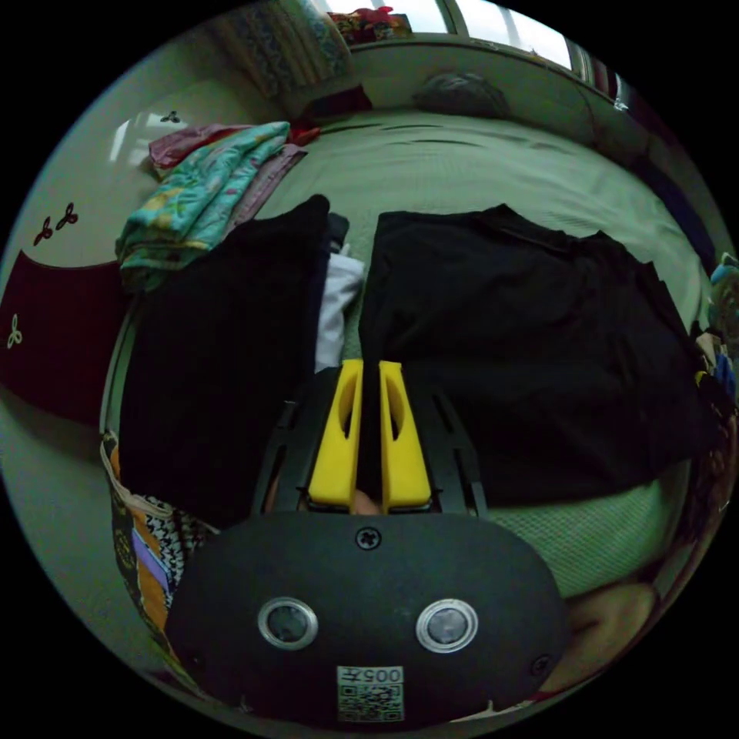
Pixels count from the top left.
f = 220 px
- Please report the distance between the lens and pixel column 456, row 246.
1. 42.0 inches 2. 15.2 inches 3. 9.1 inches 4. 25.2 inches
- 3. 9.1 inches
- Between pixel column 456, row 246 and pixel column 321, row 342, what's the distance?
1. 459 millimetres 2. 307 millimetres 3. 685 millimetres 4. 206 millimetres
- 4. 206 millimetres
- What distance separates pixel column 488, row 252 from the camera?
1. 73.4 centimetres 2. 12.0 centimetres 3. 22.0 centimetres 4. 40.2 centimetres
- 3. 22.0 centimetres
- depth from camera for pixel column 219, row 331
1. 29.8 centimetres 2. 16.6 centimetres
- 2. 16.6 centimetres
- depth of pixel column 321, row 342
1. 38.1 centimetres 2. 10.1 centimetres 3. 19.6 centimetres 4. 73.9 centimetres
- 3. 19.6 centimetres
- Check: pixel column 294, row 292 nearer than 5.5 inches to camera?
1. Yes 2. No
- 2. No
